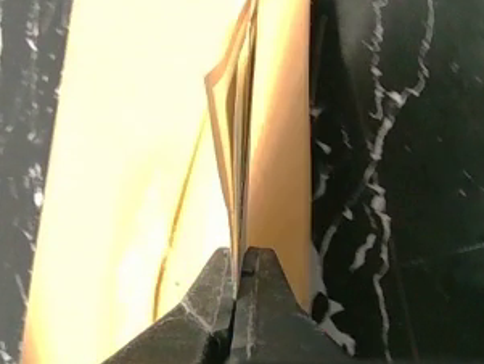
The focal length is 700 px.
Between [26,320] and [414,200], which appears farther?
[26,320]

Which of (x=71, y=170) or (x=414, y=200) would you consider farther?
(x=71, y=170)

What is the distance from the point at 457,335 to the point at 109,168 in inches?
5.95

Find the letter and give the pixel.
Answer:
[246, 79]

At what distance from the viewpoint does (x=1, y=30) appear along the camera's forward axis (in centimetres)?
34.2

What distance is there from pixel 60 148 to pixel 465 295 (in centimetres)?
18.7

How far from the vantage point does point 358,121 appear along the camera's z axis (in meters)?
0.190

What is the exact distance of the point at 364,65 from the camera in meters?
0.189

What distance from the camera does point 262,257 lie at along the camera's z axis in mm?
137

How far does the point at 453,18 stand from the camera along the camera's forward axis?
17.0 cm

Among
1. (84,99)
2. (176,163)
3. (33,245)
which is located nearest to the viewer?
(176,163)

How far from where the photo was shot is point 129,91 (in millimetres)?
262

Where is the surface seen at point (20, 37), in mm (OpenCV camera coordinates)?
(-103, -67, 328)

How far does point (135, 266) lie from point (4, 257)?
109 millimetres

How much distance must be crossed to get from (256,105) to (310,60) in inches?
1.07

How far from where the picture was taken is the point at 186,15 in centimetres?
24.1

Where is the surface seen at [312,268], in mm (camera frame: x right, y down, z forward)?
(21, 25, 201)

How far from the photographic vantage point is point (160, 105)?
0.249m
